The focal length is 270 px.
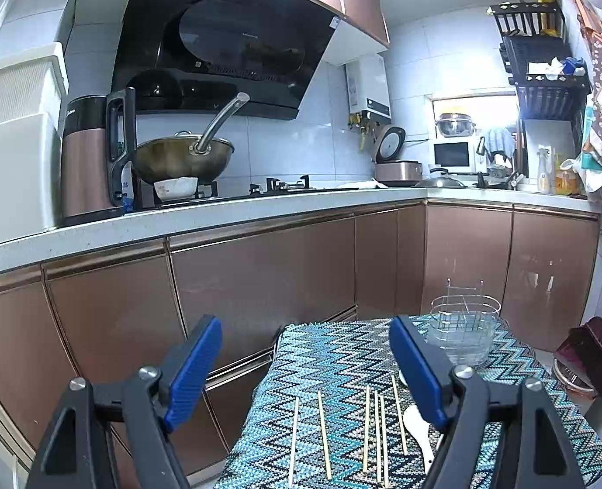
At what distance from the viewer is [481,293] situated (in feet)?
3.48

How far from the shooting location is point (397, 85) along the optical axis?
5.490ft

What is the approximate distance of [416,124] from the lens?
1.66 metres

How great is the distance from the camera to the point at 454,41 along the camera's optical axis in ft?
4.09

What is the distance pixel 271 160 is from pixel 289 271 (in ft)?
2.51

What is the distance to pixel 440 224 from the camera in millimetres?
1178

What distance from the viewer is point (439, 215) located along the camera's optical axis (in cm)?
117.5

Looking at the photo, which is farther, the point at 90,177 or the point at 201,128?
the point at 201,128

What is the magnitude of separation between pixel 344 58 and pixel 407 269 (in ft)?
4.32

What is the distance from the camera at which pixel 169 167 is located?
24.72 inches

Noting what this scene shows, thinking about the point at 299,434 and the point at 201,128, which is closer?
the point at 299,434

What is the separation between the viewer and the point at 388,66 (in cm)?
167.7

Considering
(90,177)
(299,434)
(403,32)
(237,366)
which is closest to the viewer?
(299,434)

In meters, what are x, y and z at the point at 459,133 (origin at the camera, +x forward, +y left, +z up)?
(1.434, -1.043, 0.736)

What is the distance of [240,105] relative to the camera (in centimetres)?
47.6

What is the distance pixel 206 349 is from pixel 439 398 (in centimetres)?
9.3

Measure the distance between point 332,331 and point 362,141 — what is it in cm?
142.3

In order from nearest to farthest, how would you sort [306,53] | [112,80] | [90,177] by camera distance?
[90,177]
[112,80]
[306,53]

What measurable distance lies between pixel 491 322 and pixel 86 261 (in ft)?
2.43

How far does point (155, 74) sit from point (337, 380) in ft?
3.52

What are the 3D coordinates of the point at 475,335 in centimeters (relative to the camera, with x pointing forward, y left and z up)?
(40.9, -33.0, -17.2)

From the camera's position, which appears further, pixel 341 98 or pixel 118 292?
pixel 341 98

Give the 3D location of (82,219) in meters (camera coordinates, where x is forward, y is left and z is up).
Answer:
(0.377, 0.410, 0.047)
